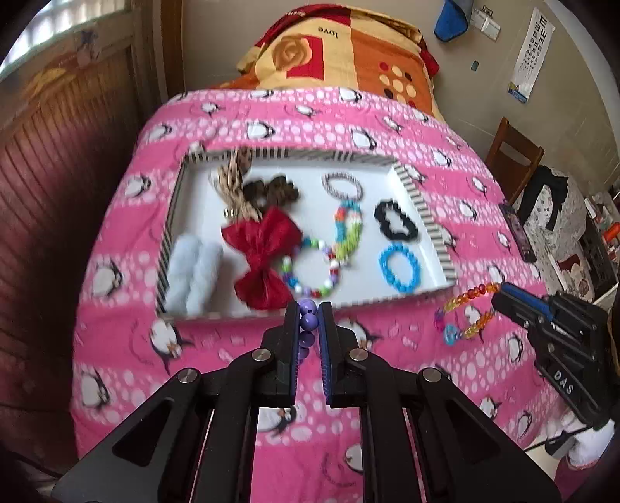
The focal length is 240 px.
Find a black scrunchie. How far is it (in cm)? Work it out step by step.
Pixel: (382, 208)
Edges: (378, 204), (409, 241)
Size in pixels = sqrt((409 - 378)**2 + (241 - 204)**2) = 48 px
True size ~ 6.5 cm
Depth = focal length * true size / size in pixels = 240 * 6.5 / 48 = 32.5 cm
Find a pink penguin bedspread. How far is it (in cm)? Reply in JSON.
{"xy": [306, 458], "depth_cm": 16.2}
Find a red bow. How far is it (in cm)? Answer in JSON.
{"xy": [266, 240], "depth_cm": 24.0}
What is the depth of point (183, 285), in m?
0.19
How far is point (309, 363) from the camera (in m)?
0.21
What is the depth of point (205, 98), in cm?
38.9
